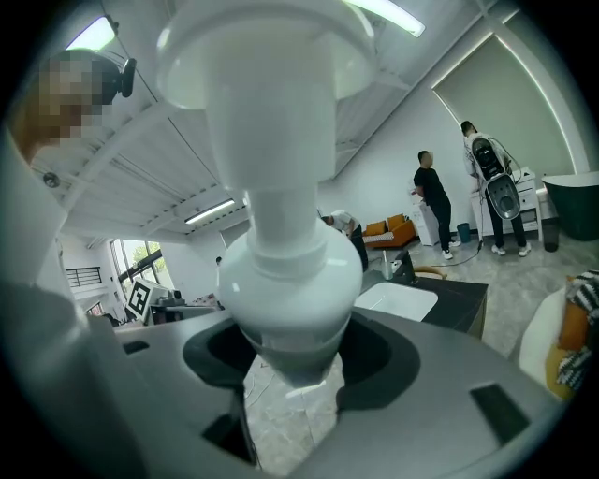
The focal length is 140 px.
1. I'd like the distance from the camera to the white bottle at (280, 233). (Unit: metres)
The depth is 0.038 m.
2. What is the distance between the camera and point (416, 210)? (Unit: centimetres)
It's 221.1 cm away.
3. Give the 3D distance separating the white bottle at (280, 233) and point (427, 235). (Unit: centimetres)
Approximately 321.0 cm.
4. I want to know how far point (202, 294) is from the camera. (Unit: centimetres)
It's about 400.7 cm away.
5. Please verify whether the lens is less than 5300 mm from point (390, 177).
yep
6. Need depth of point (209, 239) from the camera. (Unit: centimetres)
That's 423.7 cm.
